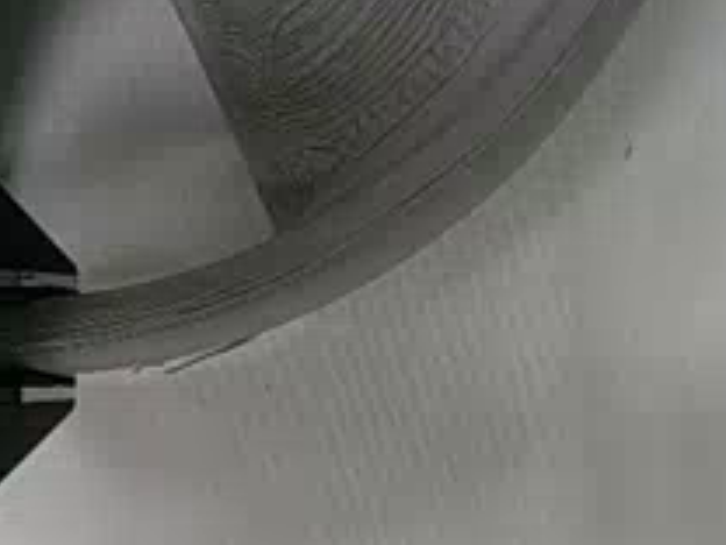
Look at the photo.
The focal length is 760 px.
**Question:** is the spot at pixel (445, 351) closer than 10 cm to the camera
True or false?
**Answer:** False

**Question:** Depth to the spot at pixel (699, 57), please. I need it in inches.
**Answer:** 7.6

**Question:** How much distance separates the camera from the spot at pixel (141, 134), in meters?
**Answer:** 0.178

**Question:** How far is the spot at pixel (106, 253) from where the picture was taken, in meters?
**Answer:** 0.175

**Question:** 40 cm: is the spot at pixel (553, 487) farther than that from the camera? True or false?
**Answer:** False

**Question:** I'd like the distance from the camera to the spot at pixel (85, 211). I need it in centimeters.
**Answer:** 17.7

